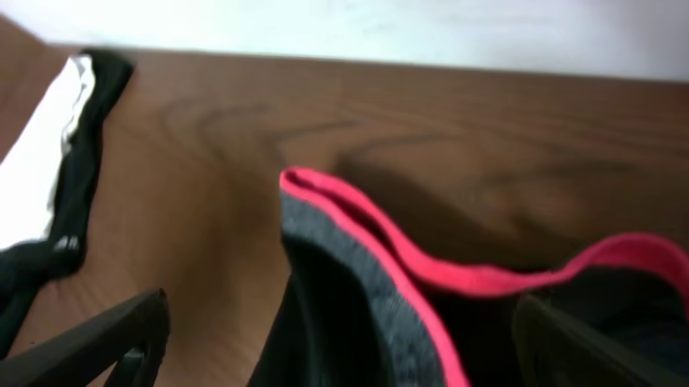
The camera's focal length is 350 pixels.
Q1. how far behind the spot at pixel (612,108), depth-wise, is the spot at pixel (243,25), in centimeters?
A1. roughly 13.5 cm

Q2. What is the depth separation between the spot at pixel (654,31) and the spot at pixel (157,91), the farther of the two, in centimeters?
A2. roughly 27.8 cm

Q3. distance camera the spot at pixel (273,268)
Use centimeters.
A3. roughly 30.3 cm

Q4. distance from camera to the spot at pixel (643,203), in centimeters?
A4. roughly 21.0 cm

